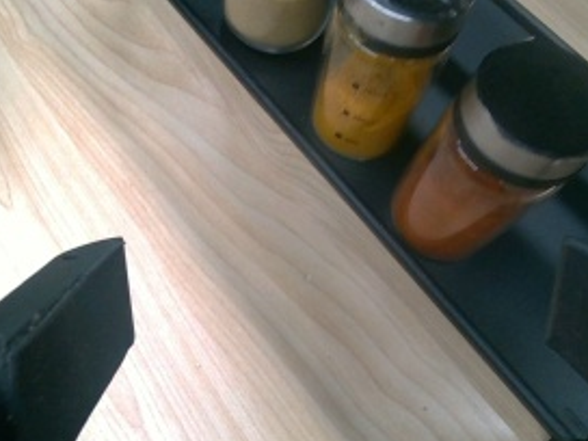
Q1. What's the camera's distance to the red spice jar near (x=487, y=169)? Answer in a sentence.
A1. That's 7.7 inches.

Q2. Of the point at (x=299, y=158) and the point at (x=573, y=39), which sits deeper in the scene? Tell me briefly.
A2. The point at (x=573, y=39), by depth.

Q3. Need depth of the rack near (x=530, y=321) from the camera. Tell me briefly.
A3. 10.8 inches or so.

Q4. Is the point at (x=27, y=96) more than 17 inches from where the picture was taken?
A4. nope

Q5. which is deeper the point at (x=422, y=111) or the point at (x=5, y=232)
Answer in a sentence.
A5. The point at (x=422, y=111) is farther.

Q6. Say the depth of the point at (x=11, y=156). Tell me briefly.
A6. Roughly 11.6 inches from the viewpoint.

